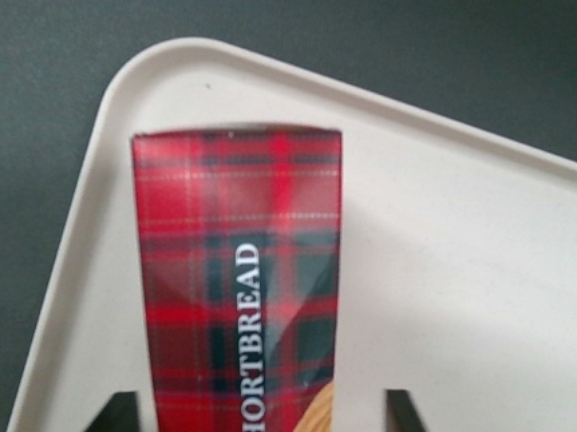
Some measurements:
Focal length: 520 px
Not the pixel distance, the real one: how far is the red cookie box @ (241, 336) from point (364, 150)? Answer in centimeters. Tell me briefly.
The distance separating the red cookie box @ (241, 336) and point (364, 150) is roughly 12.7 cm.
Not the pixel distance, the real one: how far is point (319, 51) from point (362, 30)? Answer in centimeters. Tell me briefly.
The distance separating point (319, 51) and point (362, 30) is roughly 1.9 cm.
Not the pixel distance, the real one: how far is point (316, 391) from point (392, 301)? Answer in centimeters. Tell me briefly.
The distance separating point (316, 391) and point (392, 301) is roughly 11.6 cm.
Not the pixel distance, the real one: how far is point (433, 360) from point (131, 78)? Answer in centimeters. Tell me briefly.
The distance separating point (433, 360) and point (131, 78) is roughly 15.9 cm.
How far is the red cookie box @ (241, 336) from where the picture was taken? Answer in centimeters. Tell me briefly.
The red cookie box @ (241, 336) has a depth from the camera of 9.3 cm.
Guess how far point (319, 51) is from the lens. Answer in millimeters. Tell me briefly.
Point (319, 51) lies at roughly 204 mm from the camera.
